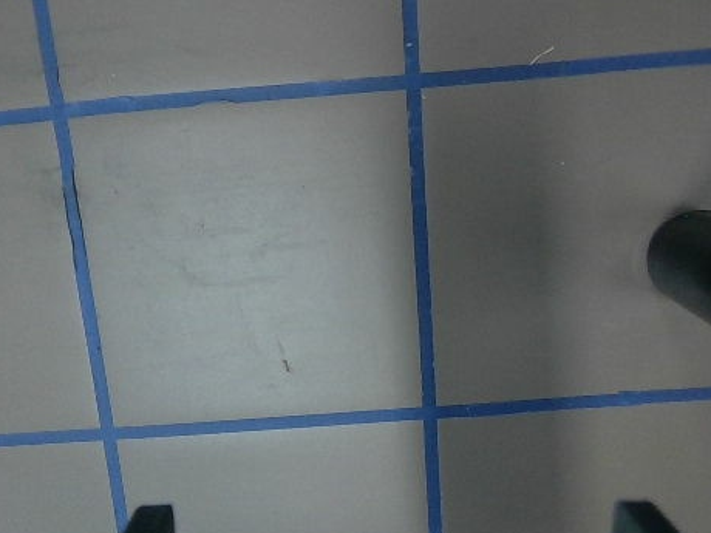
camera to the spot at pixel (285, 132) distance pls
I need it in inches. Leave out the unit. 19.1
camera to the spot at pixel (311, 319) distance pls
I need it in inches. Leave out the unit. 20.2
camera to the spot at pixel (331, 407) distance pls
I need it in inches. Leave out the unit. 20.9
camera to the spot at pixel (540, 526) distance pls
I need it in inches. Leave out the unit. 21.8
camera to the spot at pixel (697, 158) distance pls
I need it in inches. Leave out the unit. 19.4
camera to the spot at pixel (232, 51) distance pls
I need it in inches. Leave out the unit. 18.6
